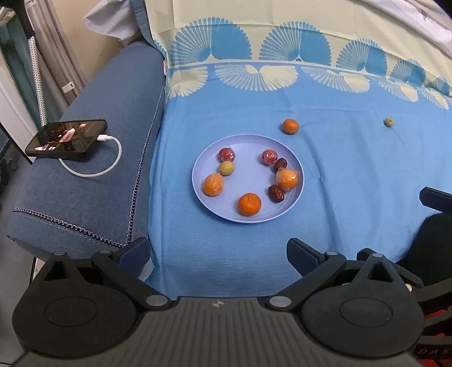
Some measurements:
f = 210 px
Q: I'm wondering whether the pale blue plate is less wide than 99 millimeters. Yes or no?
A: no
Q: Let me check the distance from the pale blue plate at (251, 176) to the phone at (63, 139). Answer in mm.
A: 336 millimeters
Q: What's the camera depth reading for the pale blue plate in mm?
A: 390 millimeters
